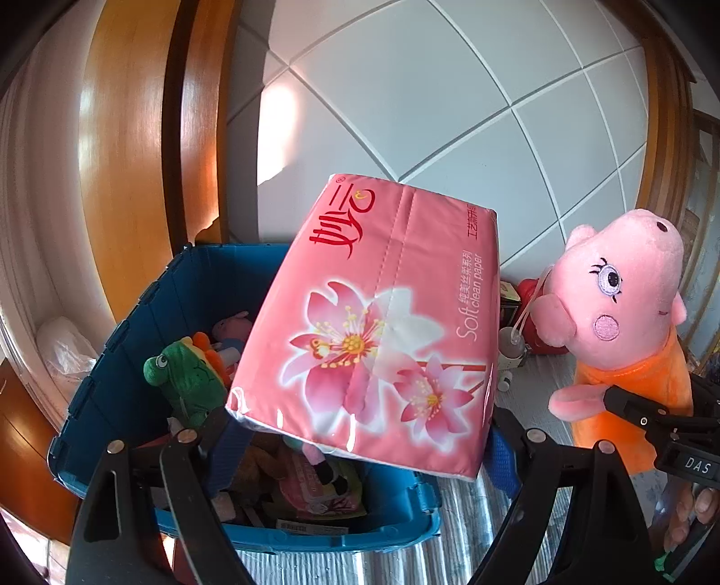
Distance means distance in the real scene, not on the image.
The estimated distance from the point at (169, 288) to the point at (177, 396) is 9.9 inches.
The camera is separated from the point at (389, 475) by 10.2 inches.
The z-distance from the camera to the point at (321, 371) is 3.2 inches.
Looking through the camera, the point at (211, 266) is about 23.3 inches away.
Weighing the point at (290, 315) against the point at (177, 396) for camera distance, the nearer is the point at (290, 315).
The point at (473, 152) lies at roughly 24.3 inches from the camera.
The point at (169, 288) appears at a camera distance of 17.5 inches.
